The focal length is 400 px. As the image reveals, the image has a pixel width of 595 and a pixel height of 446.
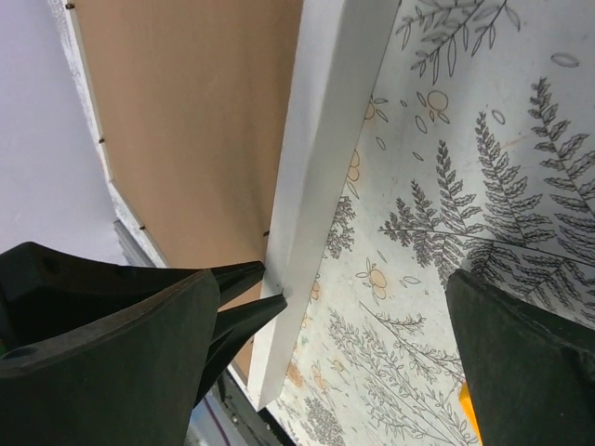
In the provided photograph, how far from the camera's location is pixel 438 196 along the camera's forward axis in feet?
0.475

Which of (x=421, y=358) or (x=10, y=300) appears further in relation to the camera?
(x=421, y=358)

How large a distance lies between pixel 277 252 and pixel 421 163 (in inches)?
3.77

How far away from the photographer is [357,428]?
0.269 meters

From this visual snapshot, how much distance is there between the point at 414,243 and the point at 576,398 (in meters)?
0.101

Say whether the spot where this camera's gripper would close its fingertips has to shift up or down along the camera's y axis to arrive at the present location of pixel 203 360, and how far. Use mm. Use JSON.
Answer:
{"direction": "down", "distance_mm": 26}

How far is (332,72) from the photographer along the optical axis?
0.137m

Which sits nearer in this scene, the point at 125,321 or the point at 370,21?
the point at 125,321

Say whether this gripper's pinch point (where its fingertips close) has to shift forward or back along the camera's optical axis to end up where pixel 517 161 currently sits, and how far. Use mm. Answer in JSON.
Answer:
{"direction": "back", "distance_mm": 33}

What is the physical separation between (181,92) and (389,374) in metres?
0.205

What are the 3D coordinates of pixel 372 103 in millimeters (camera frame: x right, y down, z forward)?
(30, -47, 156)

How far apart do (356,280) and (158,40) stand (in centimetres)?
18.8

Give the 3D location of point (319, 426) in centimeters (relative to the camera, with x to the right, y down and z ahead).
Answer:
(1.8, 16.6, 32.4)

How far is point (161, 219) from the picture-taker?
0.399 meters

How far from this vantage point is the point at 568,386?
67mm

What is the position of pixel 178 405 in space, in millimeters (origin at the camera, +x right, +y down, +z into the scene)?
(-33, 52, 115)

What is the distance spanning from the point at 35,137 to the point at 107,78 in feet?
1.173

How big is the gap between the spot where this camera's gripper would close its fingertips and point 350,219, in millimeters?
51

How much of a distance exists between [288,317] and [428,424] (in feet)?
0.342

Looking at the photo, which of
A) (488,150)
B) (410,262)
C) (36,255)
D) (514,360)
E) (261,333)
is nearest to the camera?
(514,360)

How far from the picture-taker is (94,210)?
75.5 cm

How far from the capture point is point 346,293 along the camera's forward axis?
0.219m

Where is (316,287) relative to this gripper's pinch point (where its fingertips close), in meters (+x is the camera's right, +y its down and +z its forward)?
(-0.001, 0.019, 0.095)

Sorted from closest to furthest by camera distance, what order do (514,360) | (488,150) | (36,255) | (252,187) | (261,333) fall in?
1. (514,360)
2. (488,150)
3. (36,255)
4. (252,187)
5. (261,333)

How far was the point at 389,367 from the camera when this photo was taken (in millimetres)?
211

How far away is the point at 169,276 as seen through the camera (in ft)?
0.644

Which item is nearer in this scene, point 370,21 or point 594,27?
point 594,27
